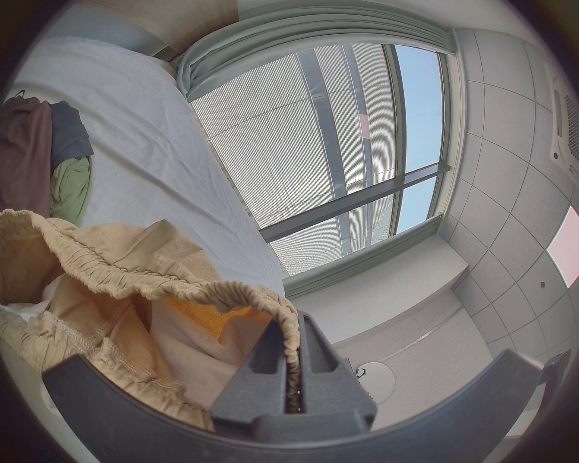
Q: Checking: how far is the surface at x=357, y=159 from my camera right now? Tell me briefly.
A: Depth: 4.2 ft.
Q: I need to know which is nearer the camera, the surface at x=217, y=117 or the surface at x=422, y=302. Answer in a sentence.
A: The surface at x=217, y=117 is the nearer one.
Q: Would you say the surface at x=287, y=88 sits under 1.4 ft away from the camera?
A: no
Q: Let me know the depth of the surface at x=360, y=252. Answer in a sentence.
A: I'd say 6.2 ft.
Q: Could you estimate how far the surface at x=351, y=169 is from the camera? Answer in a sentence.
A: That's 4.4 ft.
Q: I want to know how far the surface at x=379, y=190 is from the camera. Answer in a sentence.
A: I'd estimate 4.9 ft.
